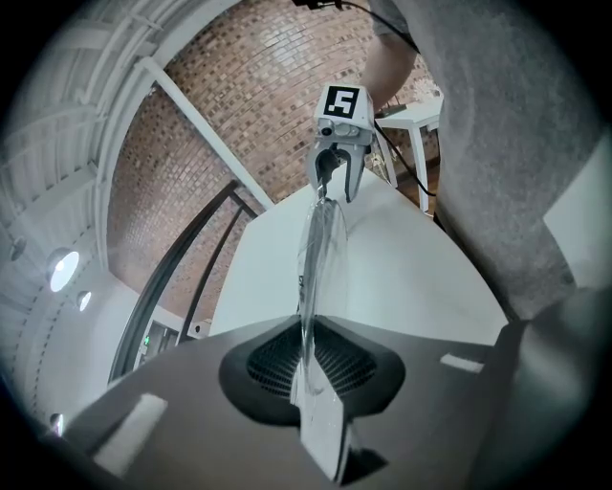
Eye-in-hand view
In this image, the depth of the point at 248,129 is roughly 1005 millimeters.
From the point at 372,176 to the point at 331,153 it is 214 millimeters.
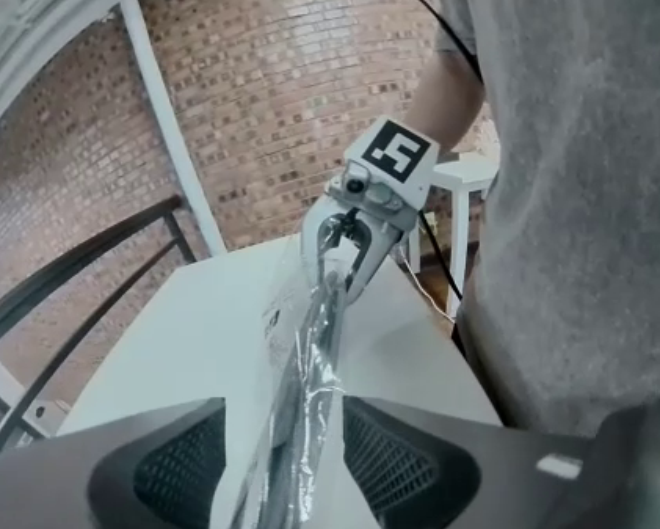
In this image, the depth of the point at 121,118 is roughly 986 millimeters.
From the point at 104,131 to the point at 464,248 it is 2171 millimeters.
